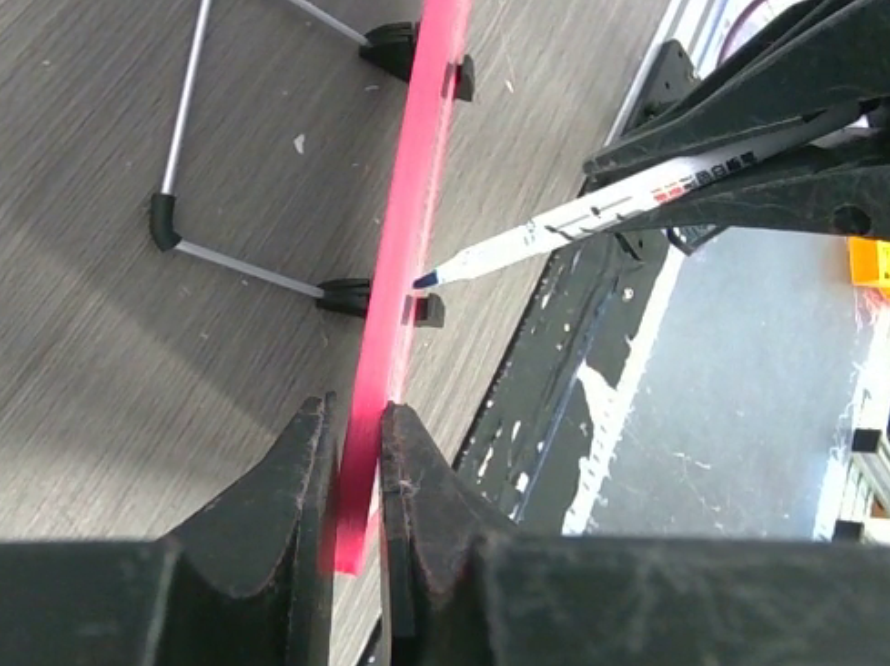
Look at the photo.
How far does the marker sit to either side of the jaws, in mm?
right by 79 mm

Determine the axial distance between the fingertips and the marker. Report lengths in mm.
about 78 mm

